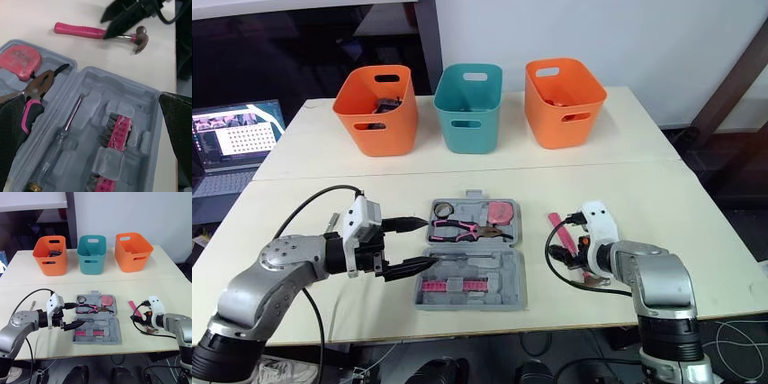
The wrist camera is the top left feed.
What's the minimum gripper opening that fits around the pink tape measure at (17,59)? A rough figure will do.
About 62 millimeters across.

Give me the range from the camera to the pink tape measure at (17,59). A rough figure will do.
284 millimeters.

